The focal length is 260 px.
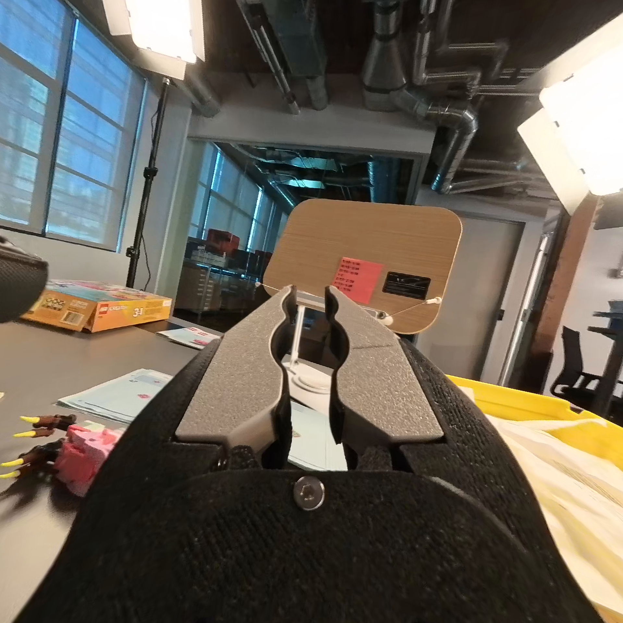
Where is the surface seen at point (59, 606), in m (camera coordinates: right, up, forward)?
(-0.039, -0.046, 0.041)

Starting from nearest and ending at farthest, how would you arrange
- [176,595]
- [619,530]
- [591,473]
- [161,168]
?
[176,595] < [619,530] < [591,473] < [161,168]

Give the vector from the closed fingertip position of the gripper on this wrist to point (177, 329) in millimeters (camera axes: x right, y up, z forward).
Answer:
(-342, -59, 516)

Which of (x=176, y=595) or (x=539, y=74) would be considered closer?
(x=176, y=595)

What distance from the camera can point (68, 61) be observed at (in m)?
2.421

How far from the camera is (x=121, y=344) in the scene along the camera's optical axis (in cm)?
47.8

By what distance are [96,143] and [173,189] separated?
0.791 meters

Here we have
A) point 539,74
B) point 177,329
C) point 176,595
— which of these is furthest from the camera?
point 177,329

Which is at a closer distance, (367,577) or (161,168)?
(367,577)

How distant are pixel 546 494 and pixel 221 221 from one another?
17.722 feet

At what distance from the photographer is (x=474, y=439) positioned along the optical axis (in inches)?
2.47

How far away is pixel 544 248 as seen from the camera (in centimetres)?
349.4

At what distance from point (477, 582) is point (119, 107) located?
4257mm

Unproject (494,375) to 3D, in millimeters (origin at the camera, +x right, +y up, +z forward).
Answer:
(2551, -891, 3634)

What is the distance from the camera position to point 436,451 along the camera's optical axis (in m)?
0.061

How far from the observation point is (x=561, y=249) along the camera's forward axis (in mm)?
2281

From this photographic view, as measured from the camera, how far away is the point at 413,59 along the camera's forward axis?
2247 millimetres

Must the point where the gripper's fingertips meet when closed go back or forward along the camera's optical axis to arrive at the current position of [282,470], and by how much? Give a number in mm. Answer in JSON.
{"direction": "back", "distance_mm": 99}

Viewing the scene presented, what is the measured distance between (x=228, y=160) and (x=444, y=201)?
3.684 m

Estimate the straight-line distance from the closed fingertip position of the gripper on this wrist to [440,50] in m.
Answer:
3.060

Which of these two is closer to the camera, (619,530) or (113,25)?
(619,530)

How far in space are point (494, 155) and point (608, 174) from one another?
10.671 ft

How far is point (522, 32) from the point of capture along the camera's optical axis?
79.28 inches

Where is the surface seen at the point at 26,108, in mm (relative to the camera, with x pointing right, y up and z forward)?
(-2450, 1746, 2249)

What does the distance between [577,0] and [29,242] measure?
15.393 feet

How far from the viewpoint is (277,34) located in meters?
2.093

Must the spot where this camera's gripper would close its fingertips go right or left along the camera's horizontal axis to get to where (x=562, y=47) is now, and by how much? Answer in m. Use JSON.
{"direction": "right", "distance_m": 1.937}
